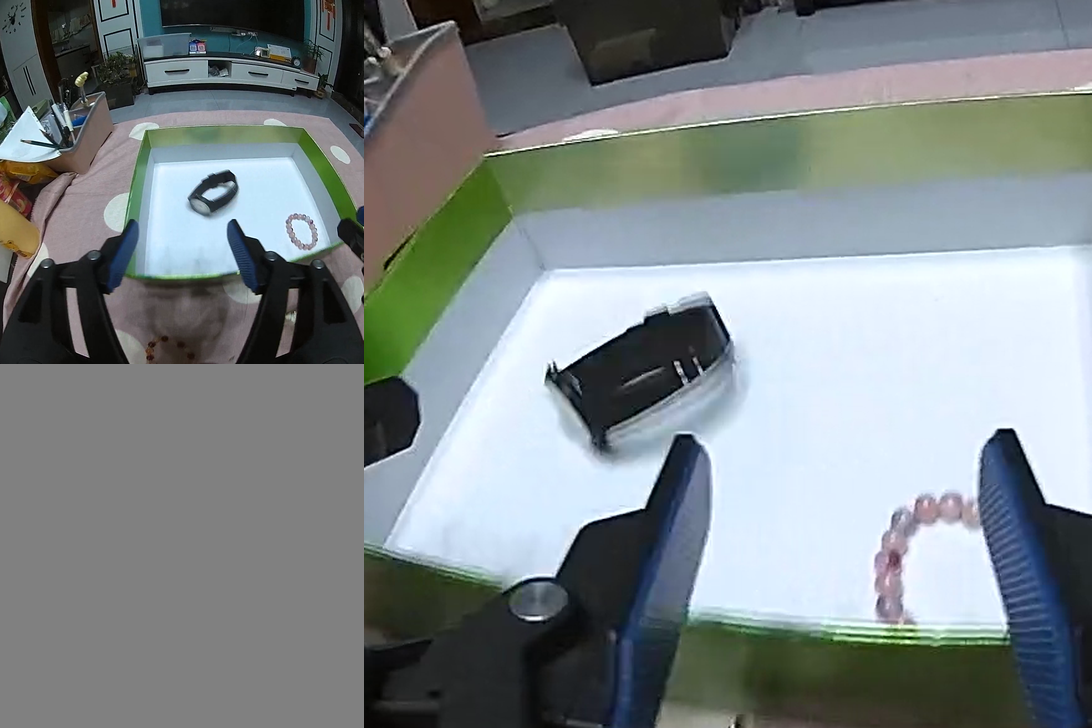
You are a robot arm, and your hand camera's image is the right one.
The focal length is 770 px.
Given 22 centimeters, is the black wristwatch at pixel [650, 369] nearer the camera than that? no
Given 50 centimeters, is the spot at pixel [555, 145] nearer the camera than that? yes
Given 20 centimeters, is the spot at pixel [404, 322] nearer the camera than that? no
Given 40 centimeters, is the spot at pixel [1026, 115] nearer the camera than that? yes
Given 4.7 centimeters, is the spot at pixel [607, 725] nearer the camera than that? no
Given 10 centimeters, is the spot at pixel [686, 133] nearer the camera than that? no
